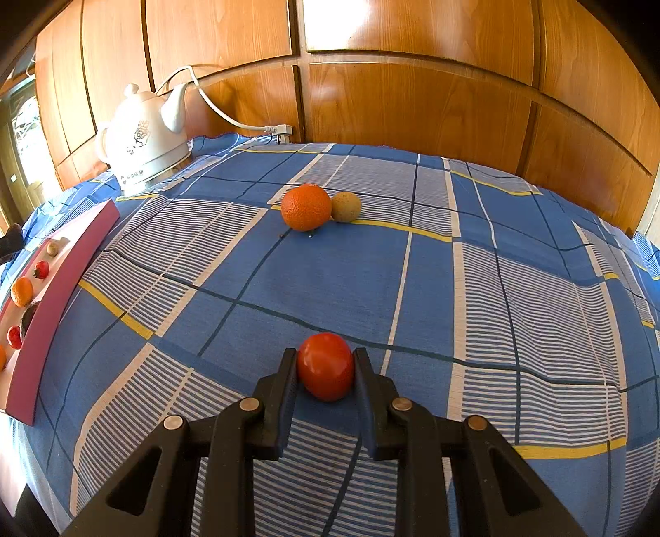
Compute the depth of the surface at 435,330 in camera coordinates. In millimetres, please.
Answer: Roughly 133 mm.
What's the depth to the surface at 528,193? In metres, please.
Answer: It's roughly 0.242 m from the lens.
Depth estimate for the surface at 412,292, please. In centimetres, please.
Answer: It's 15.3 cm away.
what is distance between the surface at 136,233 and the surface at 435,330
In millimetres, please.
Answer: Roughly 288 mm in a straight line.
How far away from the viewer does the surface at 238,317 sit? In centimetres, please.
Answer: I'd say 14.4 cm.
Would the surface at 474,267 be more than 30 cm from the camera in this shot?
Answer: Nope
